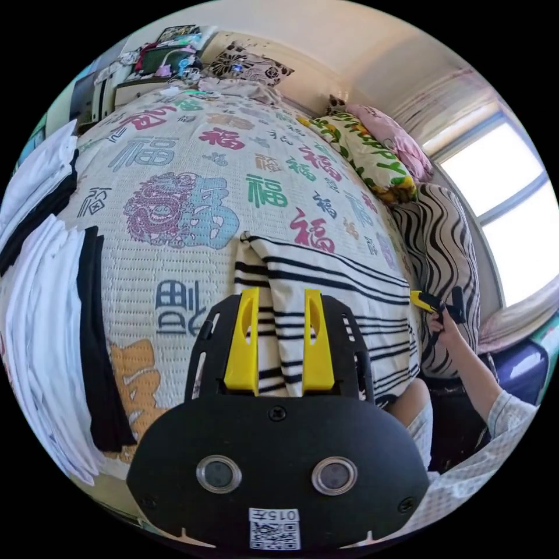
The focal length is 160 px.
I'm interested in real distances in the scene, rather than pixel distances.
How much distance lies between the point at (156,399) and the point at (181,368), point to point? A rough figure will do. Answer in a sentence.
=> A straight line from the point at (156,399) to the point at (181,368) would be 5 centimeters long.
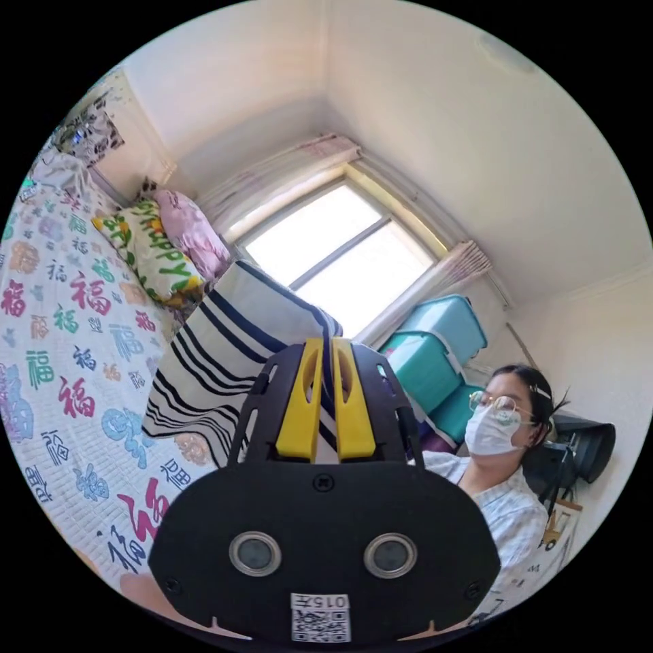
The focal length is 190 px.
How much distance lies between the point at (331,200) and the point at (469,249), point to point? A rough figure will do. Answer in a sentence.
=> A straight line from the point at (331,200) to the point at (469,249) would be 156 centimeters long.
